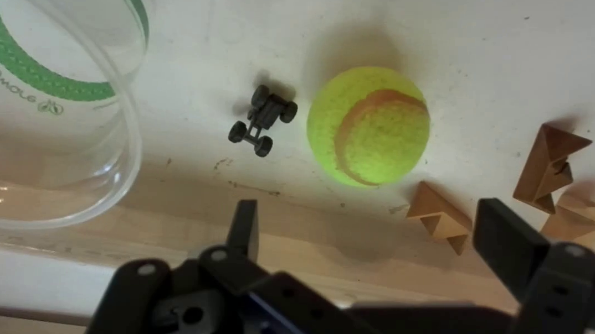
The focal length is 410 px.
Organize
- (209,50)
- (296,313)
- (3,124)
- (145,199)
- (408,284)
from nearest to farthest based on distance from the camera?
1. (296,313)
2. (209,50)
3. (3,124)
4. (145,199)
5. (408,284)

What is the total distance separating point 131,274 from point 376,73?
0.14 m

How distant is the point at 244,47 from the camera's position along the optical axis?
0.21m

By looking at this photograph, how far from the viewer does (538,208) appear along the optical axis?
0.28m

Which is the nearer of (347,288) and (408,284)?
(347,288)

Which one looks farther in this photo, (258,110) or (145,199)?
(145,199)

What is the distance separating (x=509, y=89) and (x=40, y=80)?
0.25 m

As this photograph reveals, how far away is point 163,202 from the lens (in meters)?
0.28

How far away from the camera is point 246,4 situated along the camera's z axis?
200mm

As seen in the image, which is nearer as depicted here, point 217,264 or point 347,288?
point 217,264

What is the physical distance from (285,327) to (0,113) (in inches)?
9.32

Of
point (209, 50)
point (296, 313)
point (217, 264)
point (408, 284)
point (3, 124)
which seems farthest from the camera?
point (408, 284)

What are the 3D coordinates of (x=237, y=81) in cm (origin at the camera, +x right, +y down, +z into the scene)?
(-3.4, -4.9, 22.8)

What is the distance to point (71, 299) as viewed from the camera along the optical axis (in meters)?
0.23

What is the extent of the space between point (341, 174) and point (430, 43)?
87mm

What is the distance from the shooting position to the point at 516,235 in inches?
5.18

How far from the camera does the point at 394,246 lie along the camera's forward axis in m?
0.33

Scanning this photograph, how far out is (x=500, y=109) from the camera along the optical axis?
247 millimetres

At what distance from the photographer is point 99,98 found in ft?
0.60

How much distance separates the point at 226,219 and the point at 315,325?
0.735 ft

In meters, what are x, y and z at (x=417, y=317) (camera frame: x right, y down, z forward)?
(0.027, 0.034, 0.093)

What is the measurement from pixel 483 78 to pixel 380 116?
0.291ft

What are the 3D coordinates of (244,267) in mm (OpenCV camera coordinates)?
(-14, 27, 109)
